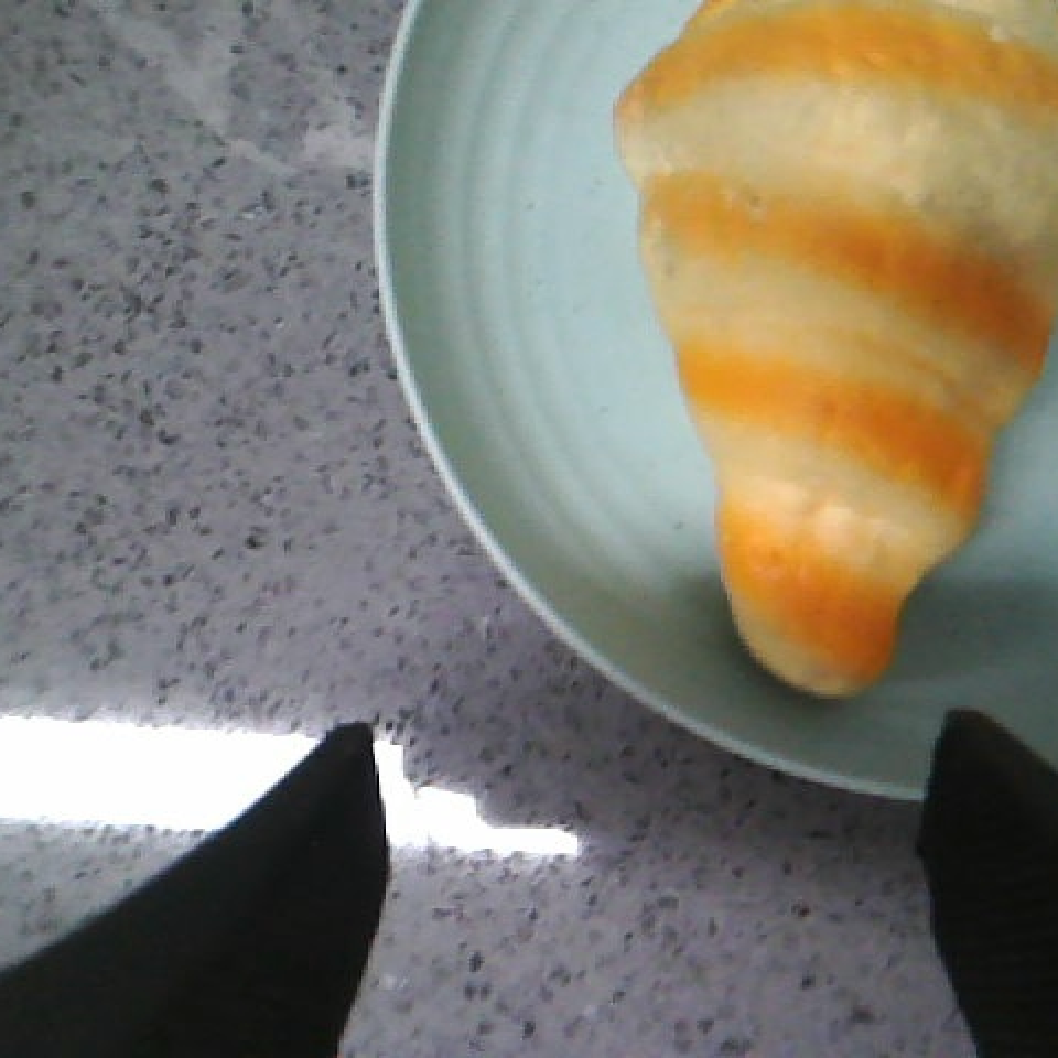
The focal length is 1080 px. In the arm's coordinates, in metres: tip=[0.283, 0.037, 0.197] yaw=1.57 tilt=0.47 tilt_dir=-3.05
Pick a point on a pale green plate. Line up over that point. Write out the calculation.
Pale green plate: at (532, 472)
Spot straight below the gripper: (690, 742)
Gap right in the picture ≈ -0.028 m
Gap up in the picture ≈ 0.048 m
Picture right, in the arm's axes = (cos(yaw), sin(yaw)) = (cos(1.57), sin(1.57)) = (0.001, 1.000)
Picture up, in the arm's axes = (-sin(yaw), cos(yaw)) = (-1.000, 0.001)
Move = gap right * picture right + gap up * picture up = -0.028 * (0.001, 1.000) + 0.048 * (-1.000, 0.001) = (-0.048, -0.028) m
New position = tip + move = (0.283, 0.037) + (-0.048, -0.028) = (0.235, 0.009) m
Length of the move = sqrt((-0.048)^2 + (-0.028)^2) = 0.056 m
Lined up already (within 0.02 m)? 0.056 >= 0.02, so no
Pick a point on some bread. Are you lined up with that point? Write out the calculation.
Bread: at (871, 331)
Spot straight below the gripper: (690, 742)
Gap right in the picture ≈ 0.030 m
Gap up in the picture ≈ 0.063 m
Picture right, in the arm's axes = (cos(yaw), sin(yaw)) = (cos(1.57), sin(1.57)) = (0.001, 1.000)
Picture up, in the arm's axes = (-sin(yaw), cos(yaw)) = (-1.000, 0.001)
Move = gap right * picture right + gap up * picture up = 0.030 * (0.001, 1.000) + 0.063 * (-1.000, 0.001) = (-0.063, 0.030) m
New position = tip + move = (0.283, 0.037) + (-0.063, 0.030) = (0.220, 0.067) m
Length of the move = sqrt((-0.063)^2 + 0.030^2) = 0.070 m
Lined up (within 0.02 m)? 0.070 >= 0.02, so no
